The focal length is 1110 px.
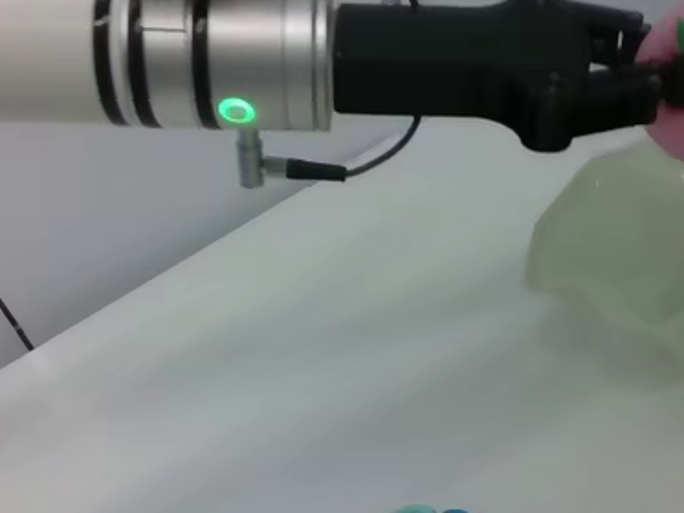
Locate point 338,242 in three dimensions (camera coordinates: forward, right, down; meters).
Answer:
(0.777, -0.003, -0.010)

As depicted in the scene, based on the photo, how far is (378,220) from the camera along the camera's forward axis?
2.561ft

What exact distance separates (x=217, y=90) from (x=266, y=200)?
1.700 feet

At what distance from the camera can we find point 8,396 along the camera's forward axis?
2.551ft

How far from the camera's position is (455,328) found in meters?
0.588

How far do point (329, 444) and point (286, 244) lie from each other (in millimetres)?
298

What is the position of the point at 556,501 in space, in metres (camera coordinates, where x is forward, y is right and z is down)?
(0.425, 0.083, 0.095)

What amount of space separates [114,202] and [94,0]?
48.6 cm

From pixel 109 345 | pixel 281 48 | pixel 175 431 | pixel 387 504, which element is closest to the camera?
pixel 281 48

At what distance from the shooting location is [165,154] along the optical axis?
2.903 ft

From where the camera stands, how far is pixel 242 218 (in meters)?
0.920

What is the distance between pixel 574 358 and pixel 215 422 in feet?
0.685

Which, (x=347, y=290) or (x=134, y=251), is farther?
(x=134, y=251)

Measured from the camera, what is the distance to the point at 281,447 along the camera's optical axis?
1.816ft

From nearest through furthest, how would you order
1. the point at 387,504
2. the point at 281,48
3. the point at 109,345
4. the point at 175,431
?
the point at 281,48, the point at 387,504, the point at 175,431, the point at 109,345

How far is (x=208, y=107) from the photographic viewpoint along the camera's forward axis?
412mm

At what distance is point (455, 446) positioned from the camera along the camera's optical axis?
489 mm

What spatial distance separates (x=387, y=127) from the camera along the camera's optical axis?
950 millimetres

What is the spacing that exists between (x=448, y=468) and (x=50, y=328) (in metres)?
0.490

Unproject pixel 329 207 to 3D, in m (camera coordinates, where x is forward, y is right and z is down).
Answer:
(0.848, -0.010, -0.037)

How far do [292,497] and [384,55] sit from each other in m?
0.217

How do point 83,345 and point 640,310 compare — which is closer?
point 640,310

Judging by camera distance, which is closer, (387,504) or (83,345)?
(387,504)
